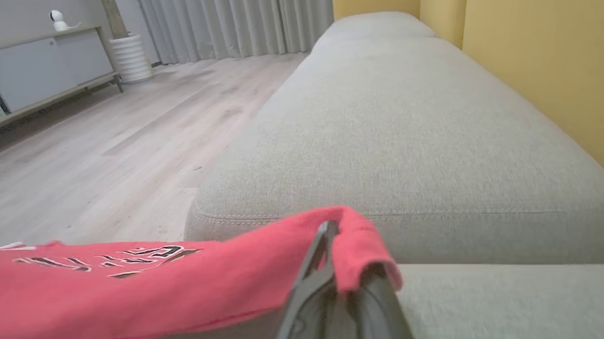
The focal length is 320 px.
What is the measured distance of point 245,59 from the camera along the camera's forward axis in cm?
349.8

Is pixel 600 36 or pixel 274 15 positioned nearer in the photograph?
pixel 600 36

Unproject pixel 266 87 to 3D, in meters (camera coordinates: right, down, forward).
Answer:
(-0.236, -0.560, 2.303)

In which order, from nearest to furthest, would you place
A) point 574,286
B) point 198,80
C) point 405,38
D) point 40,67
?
1. point 574,286
2. point 405,38
3. point 40,67
4. point 198,80

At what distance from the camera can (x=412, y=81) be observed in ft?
2.117

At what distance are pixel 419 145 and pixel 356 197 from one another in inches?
4.77

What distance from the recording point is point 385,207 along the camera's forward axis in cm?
33.9

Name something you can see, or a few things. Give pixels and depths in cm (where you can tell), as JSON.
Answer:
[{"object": "low cabinet", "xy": [25, 70], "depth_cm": 204.4}, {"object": "garment", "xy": [89, 295]}]

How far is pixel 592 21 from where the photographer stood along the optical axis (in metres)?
0.425

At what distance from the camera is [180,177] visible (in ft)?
4.139

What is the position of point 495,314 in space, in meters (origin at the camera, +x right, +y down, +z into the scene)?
(0.118, 0.088, 0.172)

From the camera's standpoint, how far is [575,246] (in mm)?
294

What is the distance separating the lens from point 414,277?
8.62 inches

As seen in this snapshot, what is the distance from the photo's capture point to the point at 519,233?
0.302 meters

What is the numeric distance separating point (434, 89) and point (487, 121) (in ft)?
0.541

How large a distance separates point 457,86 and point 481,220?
0.369 metres

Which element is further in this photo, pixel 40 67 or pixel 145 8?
pixel 145 8

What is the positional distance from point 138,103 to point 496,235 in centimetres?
254.1
